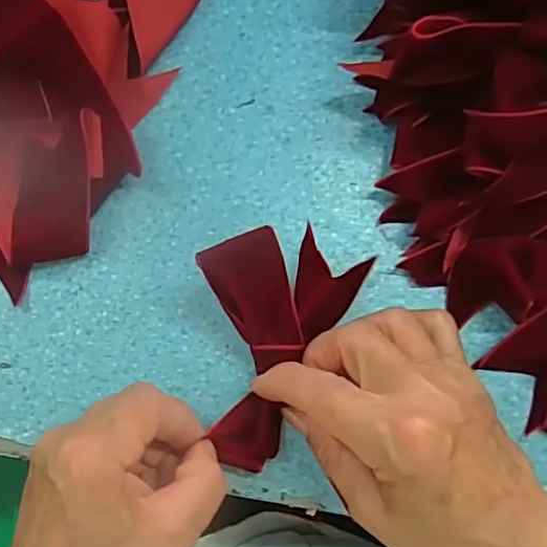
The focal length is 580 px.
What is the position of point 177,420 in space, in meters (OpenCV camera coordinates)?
(-0.042, 0.063, 0.242)

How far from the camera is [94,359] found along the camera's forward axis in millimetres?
284

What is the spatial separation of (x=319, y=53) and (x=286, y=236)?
0.315 feet

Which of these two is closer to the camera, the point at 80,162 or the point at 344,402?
the point at 344,402

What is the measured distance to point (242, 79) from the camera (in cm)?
31.4

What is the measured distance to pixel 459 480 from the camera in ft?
0.707

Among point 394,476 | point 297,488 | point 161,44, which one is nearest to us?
point 394,476

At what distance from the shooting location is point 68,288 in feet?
0.953

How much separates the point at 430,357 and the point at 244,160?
134 millimetres

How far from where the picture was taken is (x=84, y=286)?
0.956ft

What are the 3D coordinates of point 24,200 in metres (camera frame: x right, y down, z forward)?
(-0.124, -0.036, 0.278)

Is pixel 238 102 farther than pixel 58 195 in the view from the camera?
Yes

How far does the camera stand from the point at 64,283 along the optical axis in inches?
11.44

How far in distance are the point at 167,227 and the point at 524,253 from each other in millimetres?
165

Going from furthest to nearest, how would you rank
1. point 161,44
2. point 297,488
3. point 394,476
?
point 161,44 > point 297,488 > point 394,476

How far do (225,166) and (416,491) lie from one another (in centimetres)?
17.9

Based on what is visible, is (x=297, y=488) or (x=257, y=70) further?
(x=257, y=70)

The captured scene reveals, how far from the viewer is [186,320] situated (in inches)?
11.40

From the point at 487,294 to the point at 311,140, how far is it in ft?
0.371

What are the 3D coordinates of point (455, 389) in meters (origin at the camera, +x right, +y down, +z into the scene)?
(0.069, 0.046, 0.240)

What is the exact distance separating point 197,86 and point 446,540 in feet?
0.788

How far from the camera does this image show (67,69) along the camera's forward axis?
28.3 centimetres

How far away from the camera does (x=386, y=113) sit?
301 mm
